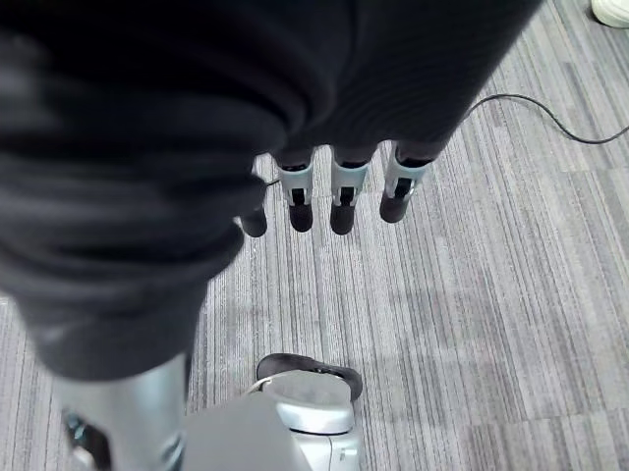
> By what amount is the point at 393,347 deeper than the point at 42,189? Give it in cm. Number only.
53.5
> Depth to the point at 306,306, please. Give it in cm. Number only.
61.0
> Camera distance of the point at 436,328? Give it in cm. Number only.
59.0
